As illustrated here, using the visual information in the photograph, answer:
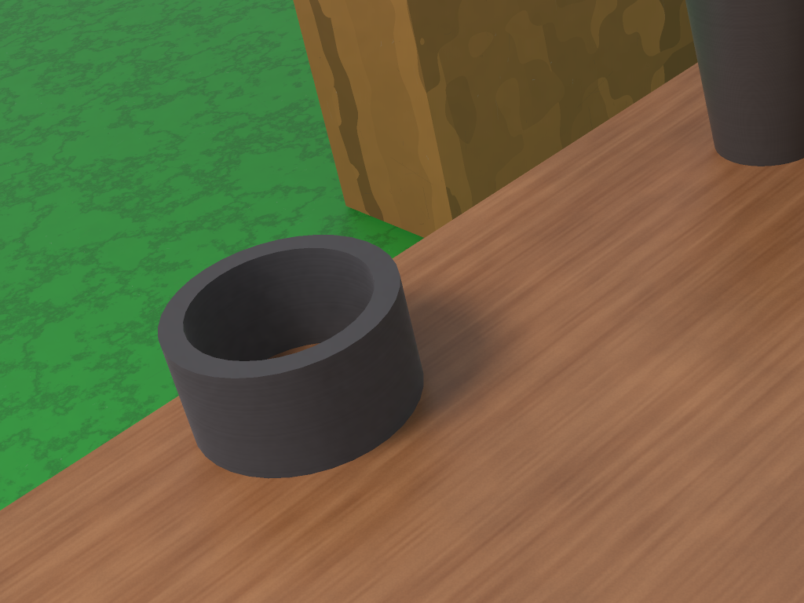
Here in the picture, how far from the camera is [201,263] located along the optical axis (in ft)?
6.976

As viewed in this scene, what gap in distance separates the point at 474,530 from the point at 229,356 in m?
0.148

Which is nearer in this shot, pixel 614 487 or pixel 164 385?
pixel 614 487

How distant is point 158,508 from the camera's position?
1.641ft

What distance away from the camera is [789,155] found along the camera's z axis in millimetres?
614

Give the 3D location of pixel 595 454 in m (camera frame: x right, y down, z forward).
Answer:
(0.069, 0.055, 0.476)

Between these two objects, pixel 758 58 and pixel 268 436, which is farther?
pixel 758 58

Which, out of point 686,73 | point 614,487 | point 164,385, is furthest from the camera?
point 164,385

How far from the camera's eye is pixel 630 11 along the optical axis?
2.079 meters

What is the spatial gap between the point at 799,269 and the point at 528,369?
12.2 cm

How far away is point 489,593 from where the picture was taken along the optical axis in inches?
16.97

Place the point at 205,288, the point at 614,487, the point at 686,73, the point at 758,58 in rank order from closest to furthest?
the point at 614,487
the point at 205,288
the point at 758,58
the point at 686,73

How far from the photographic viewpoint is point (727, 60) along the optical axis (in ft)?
1.938

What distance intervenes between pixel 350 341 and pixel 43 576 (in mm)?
140

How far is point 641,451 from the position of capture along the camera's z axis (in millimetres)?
473

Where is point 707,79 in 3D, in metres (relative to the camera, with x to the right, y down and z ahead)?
(0.140, -0.102, 0.611)

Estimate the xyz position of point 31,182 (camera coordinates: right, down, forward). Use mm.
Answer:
(-702, -225, 2514)

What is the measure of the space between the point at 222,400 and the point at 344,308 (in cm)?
8.8

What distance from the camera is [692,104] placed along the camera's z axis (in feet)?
2.244

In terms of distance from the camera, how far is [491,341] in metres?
0.547

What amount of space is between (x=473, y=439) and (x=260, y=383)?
0.273 feet

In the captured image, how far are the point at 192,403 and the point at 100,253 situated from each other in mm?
1777

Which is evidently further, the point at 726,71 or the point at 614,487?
the point at 726,71
